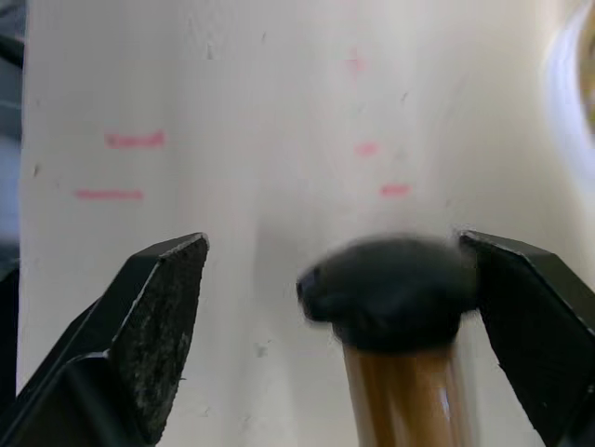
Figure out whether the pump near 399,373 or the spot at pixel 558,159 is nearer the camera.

The pump near 399,373 is in front.

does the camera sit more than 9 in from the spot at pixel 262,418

no

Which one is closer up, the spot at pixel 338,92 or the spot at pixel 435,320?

It looks like the spot at pixel 435,320 is nearer.

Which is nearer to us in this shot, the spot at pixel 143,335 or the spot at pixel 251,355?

The nearer one is the spot at pixel 143,335.

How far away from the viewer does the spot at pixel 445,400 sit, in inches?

Depth: 3.3 in.

